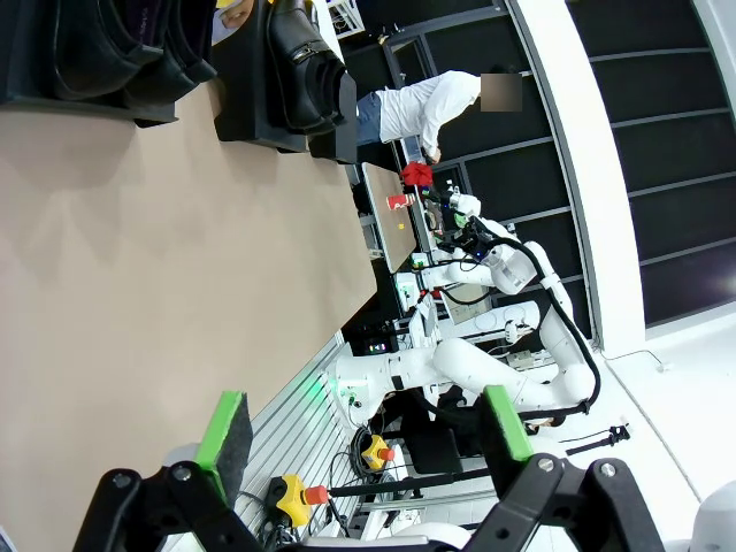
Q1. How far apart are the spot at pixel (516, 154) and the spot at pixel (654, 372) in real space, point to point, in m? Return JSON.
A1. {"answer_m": 2.54}

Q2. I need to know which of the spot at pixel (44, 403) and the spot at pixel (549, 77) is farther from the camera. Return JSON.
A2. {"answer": "spot at pixel (549, 77)"}

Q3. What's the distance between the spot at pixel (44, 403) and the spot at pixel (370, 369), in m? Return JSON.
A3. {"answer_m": 0.95}

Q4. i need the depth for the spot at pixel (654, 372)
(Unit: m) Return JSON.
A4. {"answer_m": 3.20}

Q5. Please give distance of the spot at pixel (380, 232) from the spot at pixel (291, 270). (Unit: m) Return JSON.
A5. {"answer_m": 1.38}

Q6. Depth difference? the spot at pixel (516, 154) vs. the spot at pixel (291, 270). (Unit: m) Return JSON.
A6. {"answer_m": 3.18}

